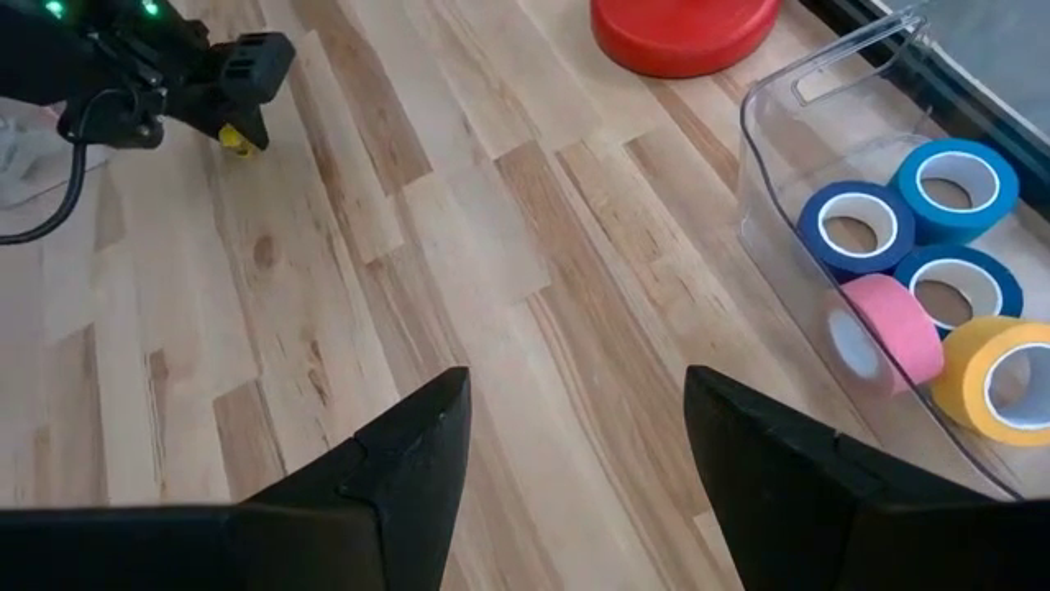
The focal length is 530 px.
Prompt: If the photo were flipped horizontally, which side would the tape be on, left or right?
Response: left

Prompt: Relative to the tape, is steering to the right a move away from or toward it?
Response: toward

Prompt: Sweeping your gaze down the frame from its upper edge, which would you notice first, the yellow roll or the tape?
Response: the tape

